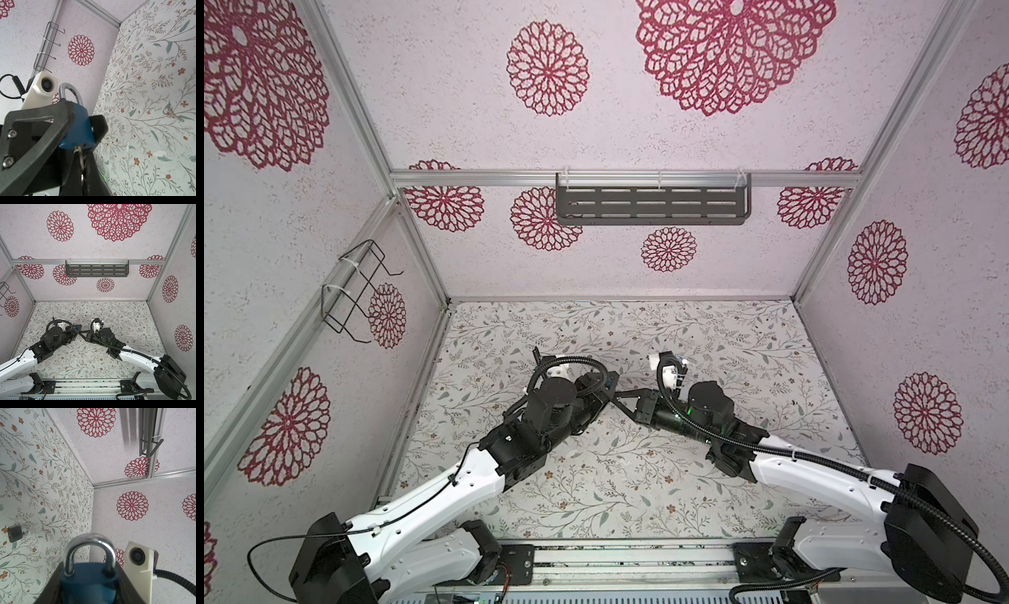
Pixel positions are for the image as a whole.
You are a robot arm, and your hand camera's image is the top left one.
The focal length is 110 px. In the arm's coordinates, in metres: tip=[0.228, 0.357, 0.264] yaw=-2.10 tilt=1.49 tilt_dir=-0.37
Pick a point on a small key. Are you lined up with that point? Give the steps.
Small key: pixel (81, 155)
Spot straight below the gripper: (82, 157)
Error right in the image ≈ 0.009 m
Error up in the image ≈ -0.003 m
Image right, in the arm's axes = (cos(yaw), sin(yaw)) = (cos(-2.10), sin(-2.10)) = (-0.505, -0.863)
Image up, in the arm's axes = (-sin(yaw), cos(yaw)) = (0.863, -0.505)
Move = error right × image right + error up × image up = 0.009 × (-0.505, -0.863) + (-0.003) × (0.863, -0.505) = (-0.007, -0.006) m
Goal = tip + move = (0.228, 0.357) + (-0.007, -0.006) = (0.221, 0.351) m
Length of the move = √((-0.007)² + (-0.006)²) = 0.009 m
Lined up (within 0.02 m)? 0.009 < 0.02, so yes
